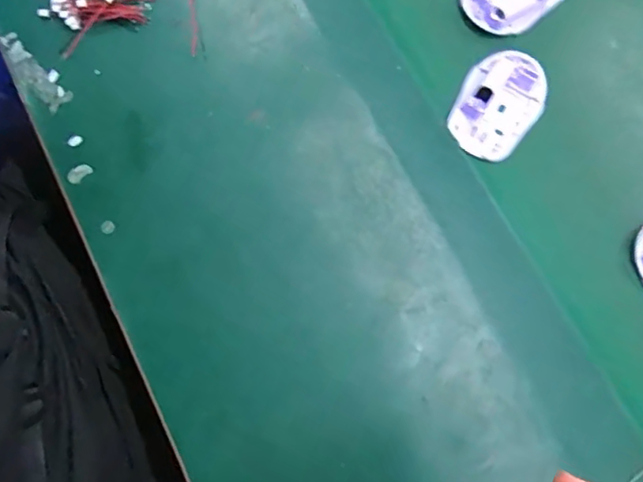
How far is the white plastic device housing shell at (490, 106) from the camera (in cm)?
45.4
